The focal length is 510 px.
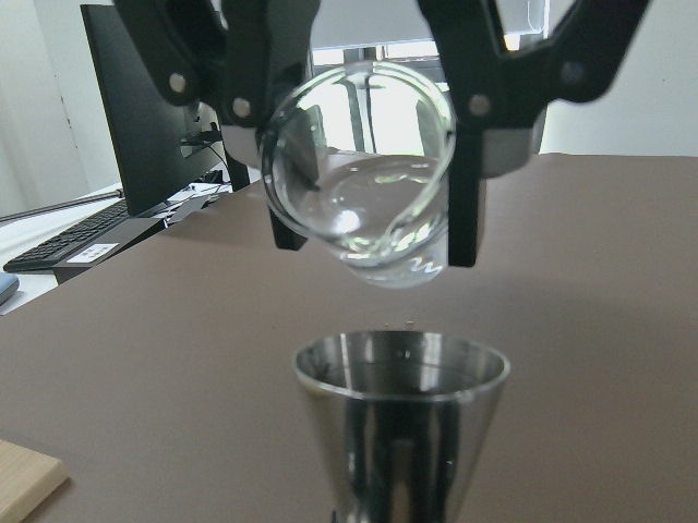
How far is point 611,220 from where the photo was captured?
0.73m

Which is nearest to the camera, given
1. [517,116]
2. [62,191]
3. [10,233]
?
[517,116]

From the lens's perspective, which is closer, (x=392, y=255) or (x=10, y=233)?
(x=392, y=255)

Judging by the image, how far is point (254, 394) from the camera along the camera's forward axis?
442 millimetres

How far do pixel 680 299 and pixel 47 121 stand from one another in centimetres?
231.3

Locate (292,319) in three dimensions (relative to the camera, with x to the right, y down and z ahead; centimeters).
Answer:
(-6.2, 6.0, 55.2)

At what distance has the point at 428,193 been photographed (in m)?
0.14

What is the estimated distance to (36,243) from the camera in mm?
1131

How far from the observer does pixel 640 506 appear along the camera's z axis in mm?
312

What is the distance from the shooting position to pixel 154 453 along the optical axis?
388 mm

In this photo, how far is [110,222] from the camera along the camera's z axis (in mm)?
1147

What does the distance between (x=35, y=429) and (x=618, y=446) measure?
1.501ft

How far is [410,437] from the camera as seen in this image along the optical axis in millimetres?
93

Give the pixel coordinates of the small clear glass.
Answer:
(364, 179)

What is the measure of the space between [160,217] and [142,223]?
0.260 ft

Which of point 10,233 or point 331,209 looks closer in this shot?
point 331,209

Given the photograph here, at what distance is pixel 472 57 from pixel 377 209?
5.4 cm

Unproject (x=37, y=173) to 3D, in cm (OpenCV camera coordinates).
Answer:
(-136.8, -39.8, 221.7)
